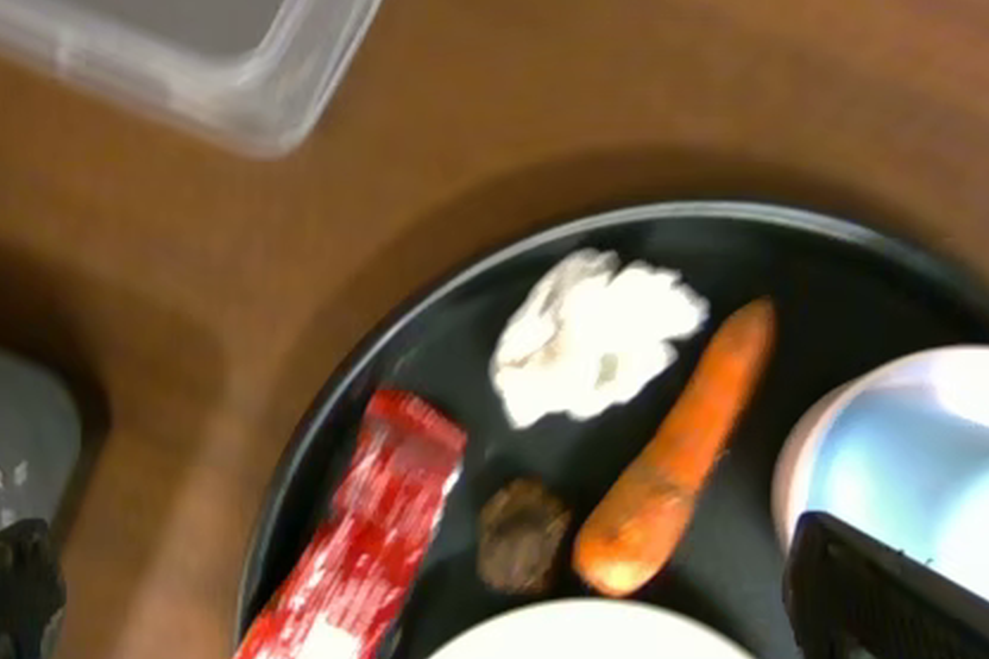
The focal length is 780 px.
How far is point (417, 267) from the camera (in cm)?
32.9
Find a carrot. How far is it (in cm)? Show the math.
Location: (635, 524)
Edge pixels: (595, 586), (774, 328)
Span in the image = √((774 - 595)² + (586 - 328)²) = 314 px
True span ≈ 12.4 cm
Distance = focal length × true span / span in the image = 780 × 12.4 / 314 = 30.8 cm
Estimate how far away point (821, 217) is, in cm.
30.3
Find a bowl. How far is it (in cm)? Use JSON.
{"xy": [968, 453], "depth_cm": 24.7}
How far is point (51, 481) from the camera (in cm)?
31.8
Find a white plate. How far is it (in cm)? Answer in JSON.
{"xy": [588, 655], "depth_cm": 29.8}
